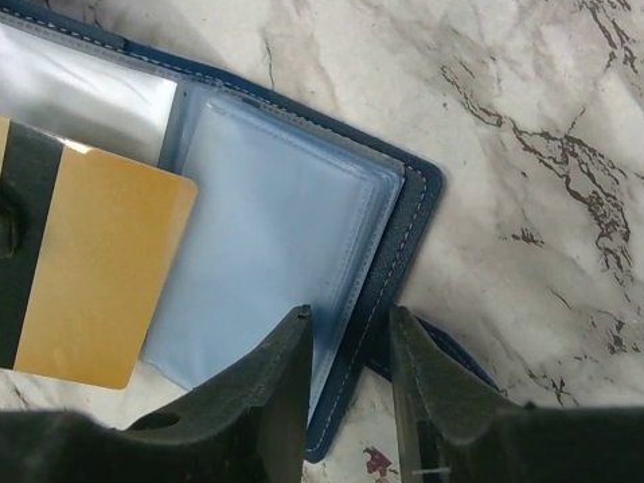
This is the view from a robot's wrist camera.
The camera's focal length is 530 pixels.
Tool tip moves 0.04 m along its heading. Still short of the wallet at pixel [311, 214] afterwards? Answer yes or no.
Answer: no
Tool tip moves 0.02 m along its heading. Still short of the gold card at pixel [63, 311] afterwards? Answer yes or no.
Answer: no
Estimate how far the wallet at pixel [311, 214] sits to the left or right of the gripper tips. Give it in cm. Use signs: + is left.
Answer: 1.2
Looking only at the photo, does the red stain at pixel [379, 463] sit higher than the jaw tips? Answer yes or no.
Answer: no
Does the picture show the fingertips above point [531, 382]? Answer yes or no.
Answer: yes
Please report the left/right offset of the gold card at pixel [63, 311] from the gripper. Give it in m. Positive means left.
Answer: 0.090
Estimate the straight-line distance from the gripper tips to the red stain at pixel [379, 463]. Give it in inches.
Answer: 2.0
